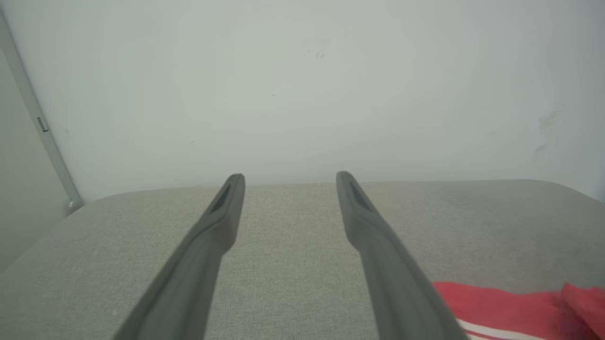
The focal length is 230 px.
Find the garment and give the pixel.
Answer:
(501,304)

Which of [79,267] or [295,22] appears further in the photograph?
[295,22]

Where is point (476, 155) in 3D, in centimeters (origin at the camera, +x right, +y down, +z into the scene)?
(53.5, -1.9, 70.2)

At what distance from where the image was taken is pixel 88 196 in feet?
2.119

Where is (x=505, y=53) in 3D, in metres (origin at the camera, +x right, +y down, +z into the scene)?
(0.527, -0.280, 0.577)

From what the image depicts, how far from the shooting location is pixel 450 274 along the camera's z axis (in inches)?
11.14

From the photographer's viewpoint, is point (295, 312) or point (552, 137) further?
point (552, 137)

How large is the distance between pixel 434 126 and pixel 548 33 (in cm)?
37.0

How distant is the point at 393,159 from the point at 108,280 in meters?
0.662

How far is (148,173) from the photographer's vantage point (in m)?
0.630

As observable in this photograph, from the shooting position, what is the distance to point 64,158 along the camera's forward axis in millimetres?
591

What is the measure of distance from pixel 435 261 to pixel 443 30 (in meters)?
0.528

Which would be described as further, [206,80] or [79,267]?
[206,80]

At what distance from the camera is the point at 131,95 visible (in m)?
0.538

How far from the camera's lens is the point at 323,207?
0.409 m

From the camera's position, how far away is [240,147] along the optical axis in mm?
619

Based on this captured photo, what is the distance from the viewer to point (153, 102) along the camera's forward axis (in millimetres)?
551

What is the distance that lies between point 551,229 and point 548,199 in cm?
13.6
